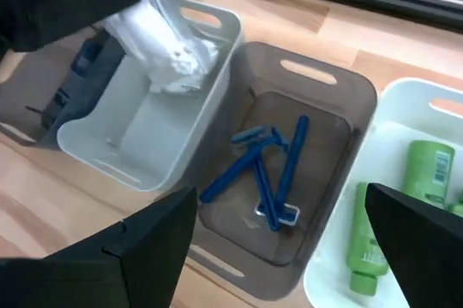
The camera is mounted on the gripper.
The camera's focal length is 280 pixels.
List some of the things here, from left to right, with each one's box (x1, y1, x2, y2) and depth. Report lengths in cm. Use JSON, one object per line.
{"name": "white plastic bin", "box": [57, 0, 243, 191], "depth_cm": 34.9}
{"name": "gray plastic bin", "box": [189, 43, 376, 300], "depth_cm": 32.3}
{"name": "dark blue plastic item", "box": [200, 129, 288, 204], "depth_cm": 30.2}
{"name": "dark blue plastic item", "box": [254, 155, 280, 232], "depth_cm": 28.8}
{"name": "dark blue plastic item", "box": [274, 116, 309, 221], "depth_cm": 28.5}
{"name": "green bottle", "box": [347, 182, 388, 296], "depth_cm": 24.3}
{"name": "green bottle", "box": [402, 140, 455, 209], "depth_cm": 25.0}

